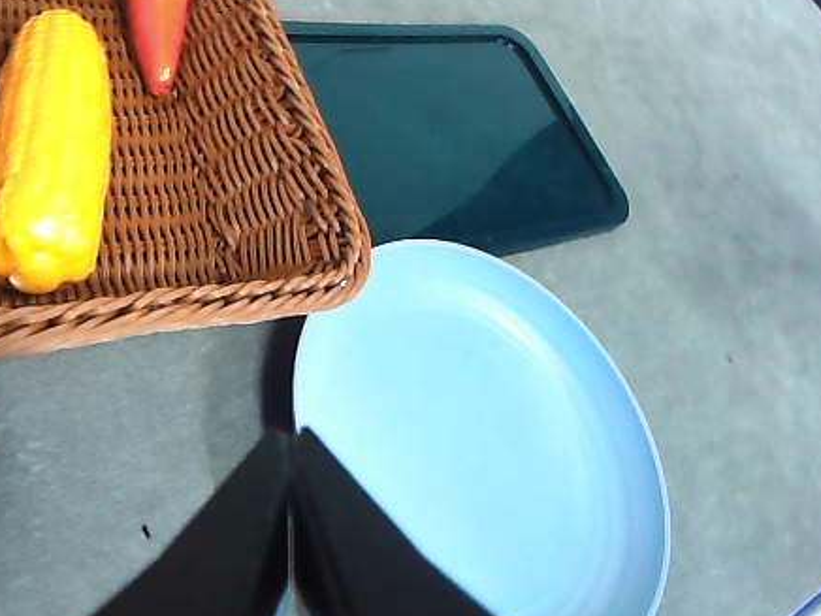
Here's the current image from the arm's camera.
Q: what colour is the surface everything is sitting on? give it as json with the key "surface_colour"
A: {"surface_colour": "grey"}
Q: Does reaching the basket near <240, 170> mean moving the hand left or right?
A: Left.
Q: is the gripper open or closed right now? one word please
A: closed
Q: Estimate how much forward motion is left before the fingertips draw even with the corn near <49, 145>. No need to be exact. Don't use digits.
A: Twenty centimetres.
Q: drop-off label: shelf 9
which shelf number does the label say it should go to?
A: it should go to shelf 9.
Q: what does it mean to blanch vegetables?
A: boil briefly, then cool in ice water
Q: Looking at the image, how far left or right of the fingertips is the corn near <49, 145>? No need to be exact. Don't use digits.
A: Nine centimetres to the left.
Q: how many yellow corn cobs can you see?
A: there is one yellow corn cob.
